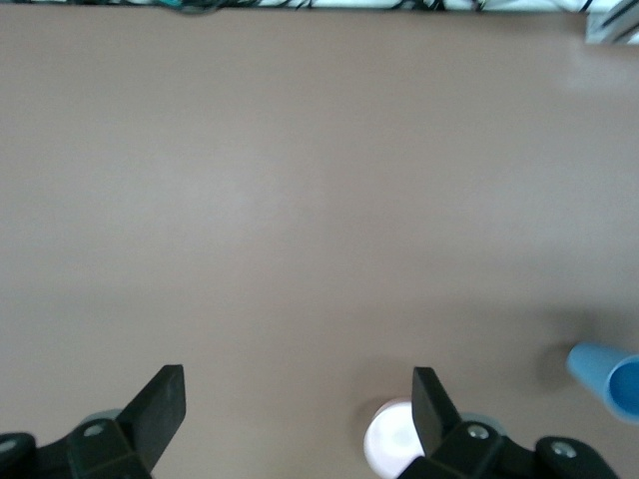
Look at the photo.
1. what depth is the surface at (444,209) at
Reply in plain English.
That's 58.5 cm.
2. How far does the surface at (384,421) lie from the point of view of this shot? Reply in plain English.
58.9 cm, roughly.
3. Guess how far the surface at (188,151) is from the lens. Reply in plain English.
60.5 cm or so.
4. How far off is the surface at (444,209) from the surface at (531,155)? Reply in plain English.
Around 15.1 cm.
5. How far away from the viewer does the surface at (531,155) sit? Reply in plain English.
The depth is 57.4 cm.
